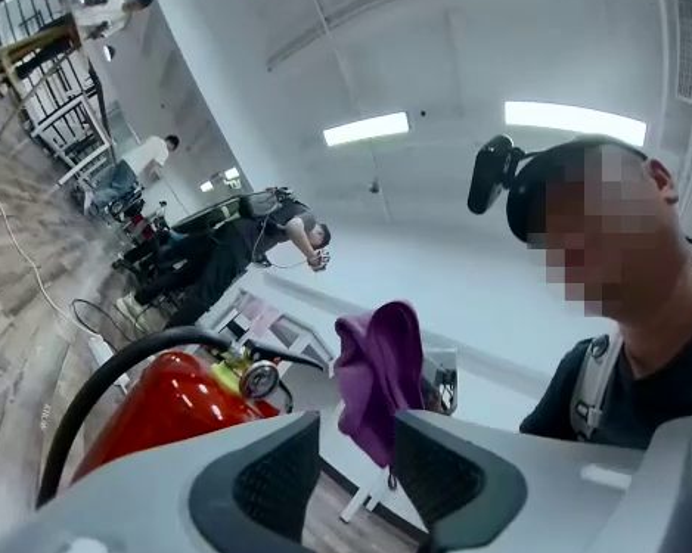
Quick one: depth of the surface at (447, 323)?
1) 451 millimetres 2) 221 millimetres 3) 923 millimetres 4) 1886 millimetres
4
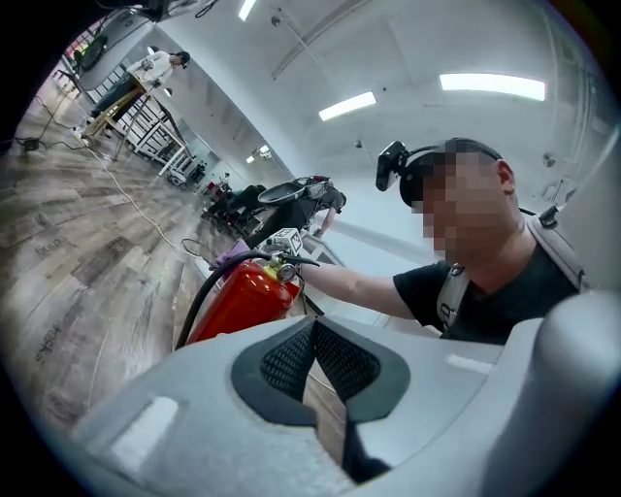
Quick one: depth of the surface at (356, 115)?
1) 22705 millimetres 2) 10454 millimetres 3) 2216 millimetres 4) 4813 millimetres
3
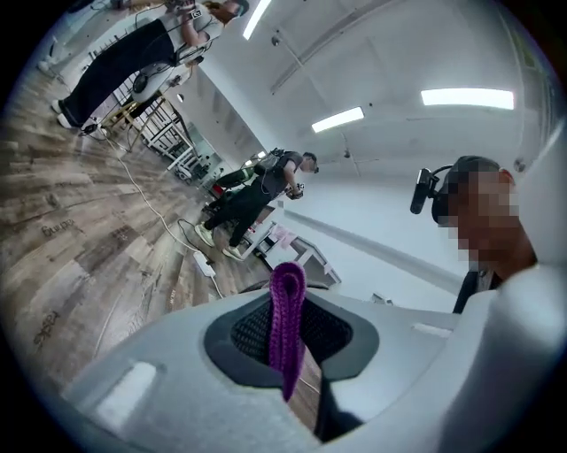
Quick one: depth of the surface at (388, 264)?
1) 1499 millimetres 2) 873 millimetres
1
